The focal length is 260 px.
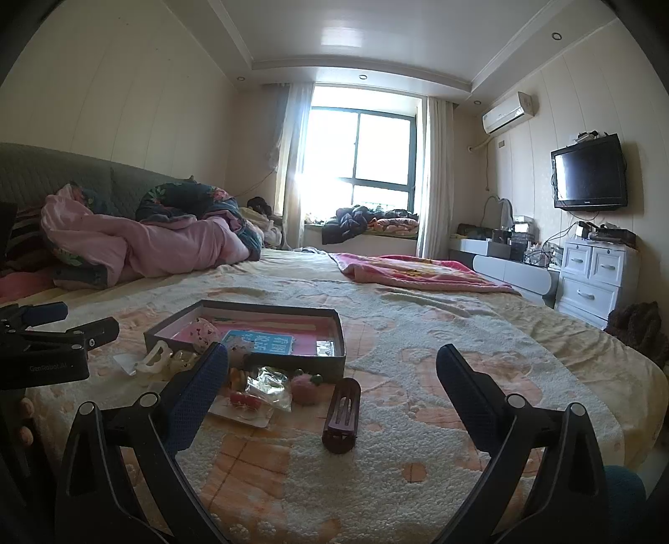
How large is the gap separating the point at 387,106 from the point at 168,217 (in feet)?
11.289

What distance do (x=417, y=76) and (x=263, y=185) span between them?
231.9 cm

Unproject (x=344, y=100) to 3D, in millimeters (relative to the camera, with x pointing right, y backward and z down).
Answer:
(182, -3045, -2479)

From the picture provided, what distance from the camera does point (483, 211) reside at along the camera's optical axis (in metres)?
2.825

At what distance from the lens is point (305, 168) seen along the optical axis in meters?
2.780

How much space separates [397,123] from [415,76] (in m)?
1.126

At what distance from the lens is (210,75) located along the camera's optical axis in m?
2.000

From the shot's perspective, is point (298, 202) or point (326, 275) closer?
point (326, 275)

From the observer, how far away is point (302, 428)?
21.8 cm

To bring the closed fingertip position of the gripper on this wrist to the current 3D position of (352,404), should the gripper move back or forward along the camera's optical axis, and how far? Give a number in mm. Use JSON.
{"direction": "forward", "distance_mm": 124}

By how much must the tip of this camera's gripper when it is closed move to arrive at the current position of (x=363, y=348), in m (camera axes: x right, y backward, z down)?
(0.055, -0.308, 0.093)

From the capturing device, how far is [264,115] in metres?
2.832

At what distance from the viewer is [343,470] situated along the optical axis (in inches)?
6.67

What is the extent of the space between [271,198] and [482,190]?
8.778 feet

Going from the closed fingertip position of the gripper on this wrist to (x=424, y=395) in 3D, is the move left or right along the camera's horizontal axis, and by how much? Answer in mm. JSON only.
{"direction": "right", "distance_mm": 117}

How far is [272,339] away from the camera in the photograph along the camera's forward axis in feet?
1.410

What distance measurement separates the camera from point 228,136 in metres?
2.806

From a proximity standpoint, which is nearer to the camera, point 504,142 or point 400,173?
point 504,142

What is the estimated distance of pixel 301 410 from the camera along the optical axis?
0.249 meters

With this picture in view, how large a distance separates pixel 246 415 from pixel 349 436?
0.103m

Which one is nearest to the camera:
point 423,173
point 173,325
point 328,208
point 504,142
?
point 173,325

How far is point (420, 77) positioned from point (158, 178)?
2.919m

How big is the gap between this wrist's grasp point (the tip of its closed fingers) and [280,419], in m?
0.157

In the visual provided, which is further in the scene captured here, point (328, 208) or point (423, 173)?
point (328, 208)

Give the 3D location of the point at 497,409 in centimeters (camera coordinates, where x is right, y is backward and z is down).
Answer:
(5.2, -6.1, 4.3)

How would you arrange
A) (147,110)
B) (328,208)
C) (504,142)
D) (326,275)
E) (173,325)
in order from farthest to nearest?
(328,208) > (504,142) > (147,110) > (326,275) > (173,325)

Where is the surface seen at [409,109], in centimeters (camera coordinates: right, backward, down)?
(112.7, -306.9, -241.2)
